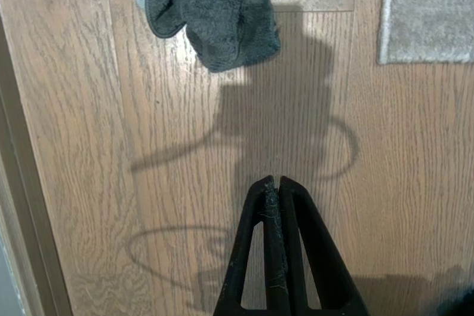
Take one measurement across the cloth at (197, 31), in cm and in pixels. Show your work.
True size ≈ 12.9 cm
Edge pixels: (151, 31), (278, 31)
Size in the image = 278 - 151 = 127 px
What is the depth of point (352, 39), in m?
0.41
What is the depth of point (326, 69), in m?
0.43
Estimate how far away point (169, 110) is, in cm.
44.7
